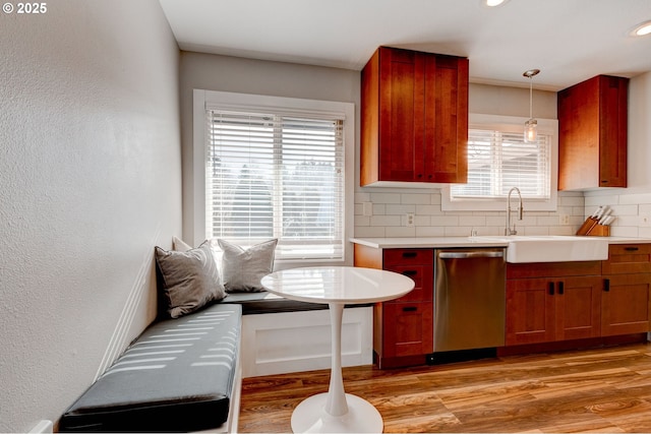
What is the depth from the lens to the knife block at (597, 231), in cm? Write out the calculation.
Opposite edges: (588, 233), (610, 235)
True span across the view ≈ 22.1 cm
Apparent span = sqrt((610 - 588)^2 + (235 - 233)^2) = 22 px
Focal length ≈ 320 px
Depth = focal length * true span / apparent span = 320 * 22.1 / 22 = 321.5 cm
